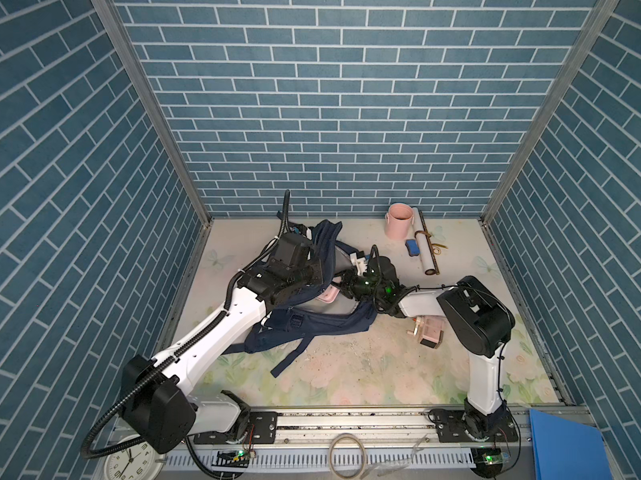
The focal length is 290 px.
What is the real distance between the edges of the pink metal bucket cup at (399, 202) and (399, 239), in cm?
14.8
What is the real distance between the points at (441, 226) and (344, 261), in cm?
48.5
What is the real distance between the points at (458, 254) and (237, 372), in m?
0.865
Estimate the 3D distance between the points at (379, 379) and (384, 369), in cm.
3.0
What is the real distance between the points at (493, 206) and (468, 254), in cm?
25.6
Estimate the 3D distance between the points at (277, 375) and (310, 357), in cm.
10.3
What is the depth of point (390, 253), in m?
1.131
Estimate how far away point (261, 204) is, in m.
1.218
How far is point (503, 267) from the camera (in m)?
1.147
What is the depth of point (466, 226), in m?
1.226
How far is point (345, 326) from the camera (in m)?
0.875
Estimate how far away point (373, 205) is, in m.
1.235
